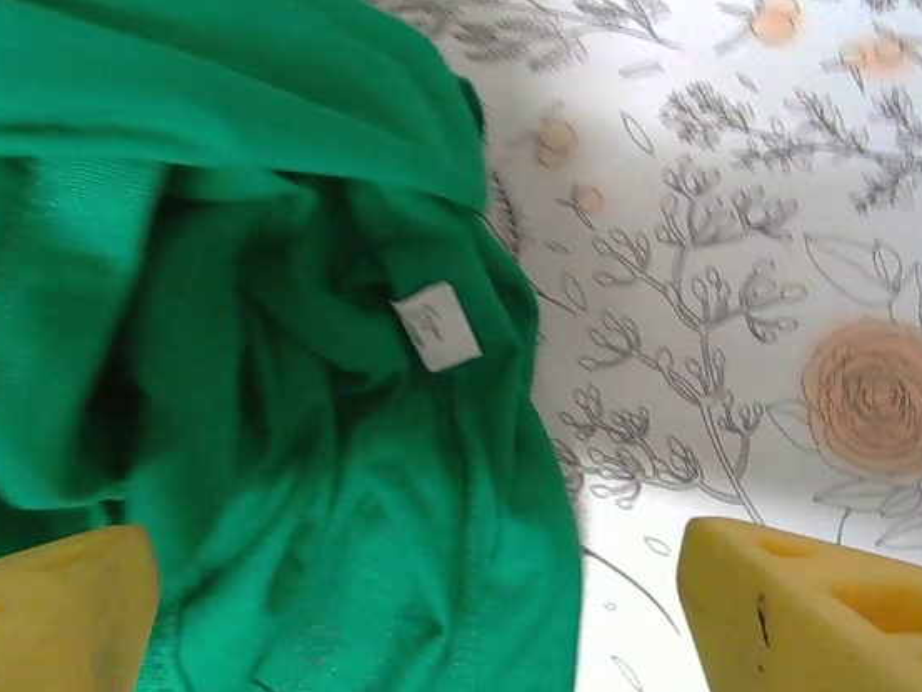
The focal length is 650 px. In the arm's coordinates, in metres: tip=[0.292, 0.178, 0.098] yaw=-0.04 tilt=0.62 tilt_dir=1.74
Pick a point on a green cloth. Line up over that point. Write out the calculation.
Green cloth: pixel (169, 167)
Going straight down, the gripper lands at: (455, 494)
Error right in the image ≈ -0.039 m
Error up in the image ≈ 0.060 m
Image right, in the arm's axes = (cos(yaw), sin(yaw)) = (cos(-0.04), sin(-0.04)) = (0.999, -0.040)
Image up, in the arm's axes = (-sin(yaw), cos(yaw)) = (0.040, 0.999)
Move = error right × image right + error up × image up = -0.039 × (0.999, -0.040) + 0.060 × (0.040, 0.999) = (-0.037, 0.061) m
Target = tip + move = (0.292, 0.178) + (-0.037, 0.061) = (0.255, 0.239) m
Length of the move = √((-0.037)² + 0.061²) = 0.071 m
Lined up to begin with (within 0.02 m)? 0.071 ≥ 0.02, so no
